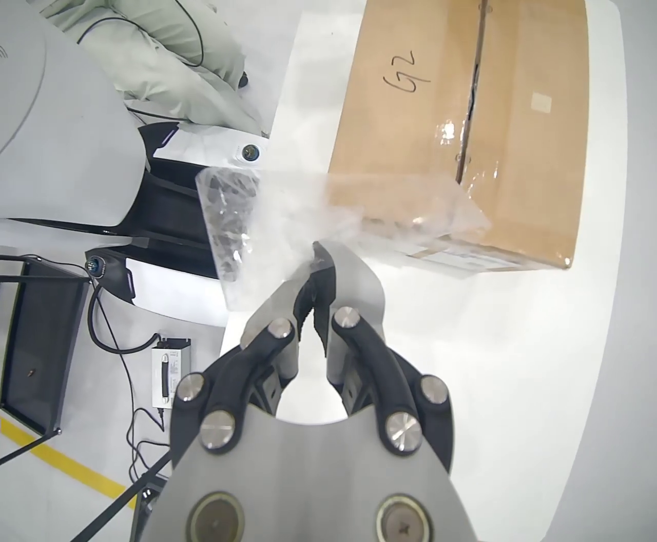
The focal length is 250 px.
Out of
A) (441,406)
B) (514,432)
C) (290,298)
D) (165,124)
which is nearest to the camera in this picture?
(441,406)

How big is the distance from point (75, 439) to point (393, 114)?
1749 millimetres

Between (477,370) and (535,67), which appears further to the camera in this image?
(477,370)

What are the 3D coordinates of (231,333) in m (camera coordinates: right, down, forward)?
(-0.150, 0.122, 0.422)

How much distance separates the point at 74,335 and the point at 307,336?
1286 millimetres

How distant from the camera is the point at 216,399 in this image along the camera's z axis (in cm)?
6.3

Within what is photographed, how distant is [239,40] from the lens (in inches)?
41.46

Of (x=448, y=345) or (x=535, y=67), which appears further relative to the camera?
(x=448, y=345)

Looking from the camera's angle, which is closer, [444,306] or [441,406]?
[441,406]

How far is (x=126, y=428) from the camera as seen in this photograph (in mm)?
1014

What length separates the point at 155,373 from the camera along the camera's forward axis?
0.96 meters

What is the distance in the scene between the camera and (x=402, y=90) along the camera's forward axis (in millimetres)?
232

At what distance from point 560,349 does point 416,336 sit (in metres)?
0.22

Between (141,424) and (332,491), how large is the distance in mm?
1384

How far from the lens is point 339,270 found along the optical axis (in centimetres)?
10.5

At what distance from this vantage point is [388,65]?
23.6 centimetres

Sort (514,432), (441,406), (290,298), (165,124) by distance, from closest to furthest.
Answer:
(441,406) → (290,298) → (514,432) → (165,124)

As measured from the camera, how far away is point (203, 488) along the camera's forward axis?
0.05 m

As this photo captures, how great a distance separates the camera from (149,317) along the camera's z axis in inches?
41.15

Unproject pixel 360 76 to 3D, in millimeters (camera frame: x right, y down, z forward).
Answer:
(44, -191, 242)

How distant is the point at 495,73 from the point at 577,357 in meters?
0.42

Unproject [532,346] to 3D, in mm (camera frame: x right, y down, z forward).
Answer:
(328, 128, 349)

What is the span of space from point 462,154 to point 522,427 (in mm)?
417
